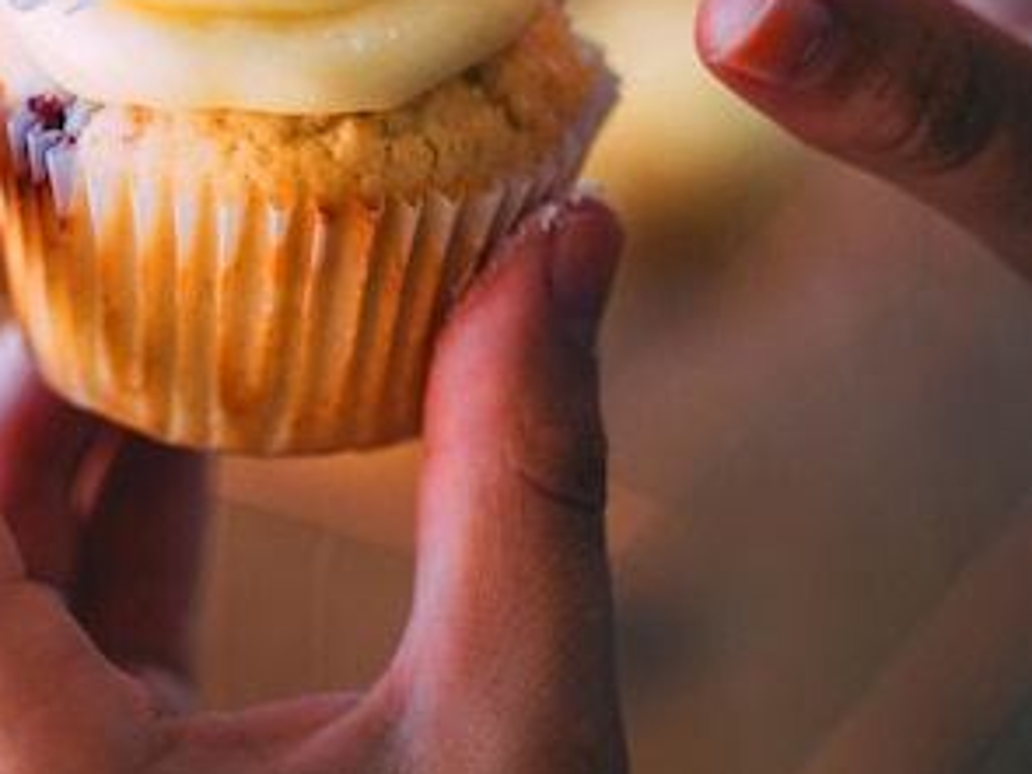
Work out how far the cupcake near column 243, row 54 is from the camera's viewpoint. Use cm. 27.9 cm
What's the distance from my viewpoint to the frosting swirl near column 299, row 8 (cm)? 27.8 cm
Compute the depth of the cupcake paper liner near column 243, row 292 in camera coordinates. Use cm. 29.7 cm
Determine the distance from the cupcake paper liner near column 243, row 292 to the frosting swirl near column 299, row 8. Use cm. 3.4 cm
